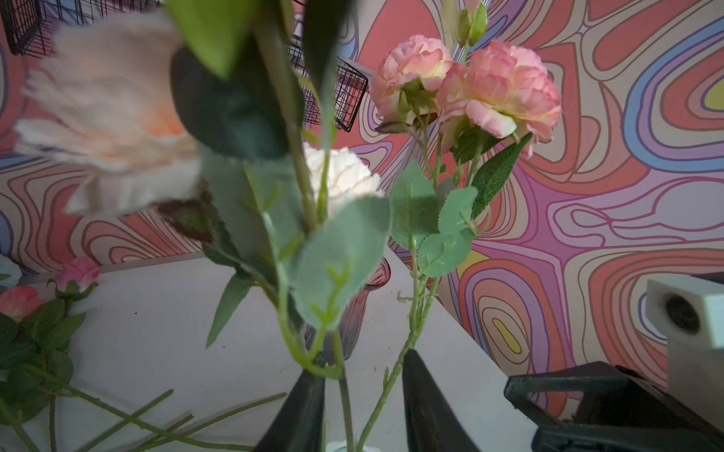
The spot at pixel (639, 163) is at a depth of 0.48 m.
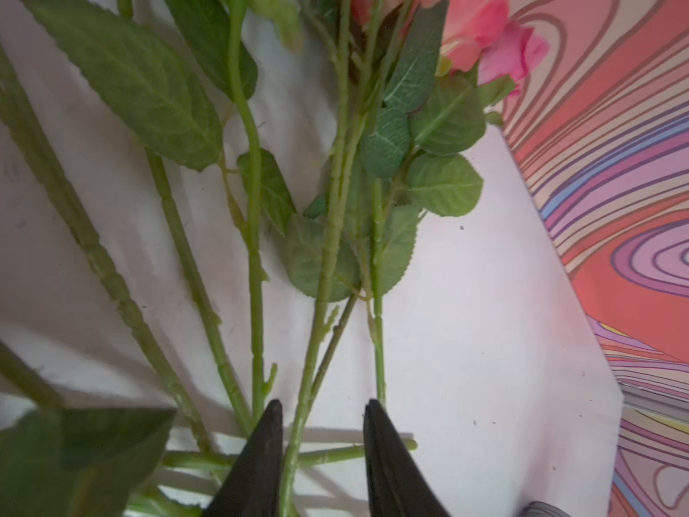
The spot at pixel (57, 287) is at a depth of 0.09 m.
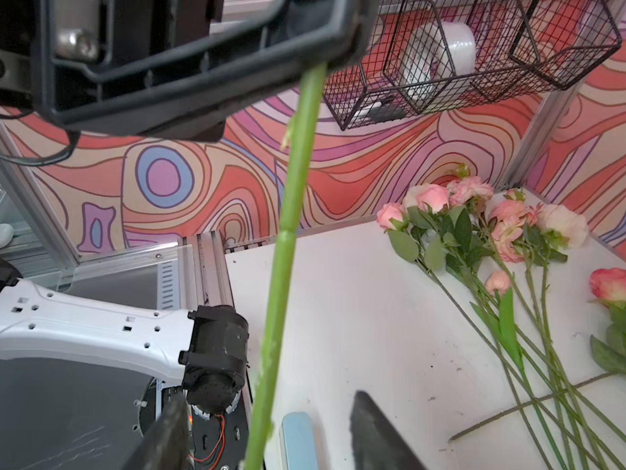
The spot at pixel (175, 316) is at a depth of 0.33 m.
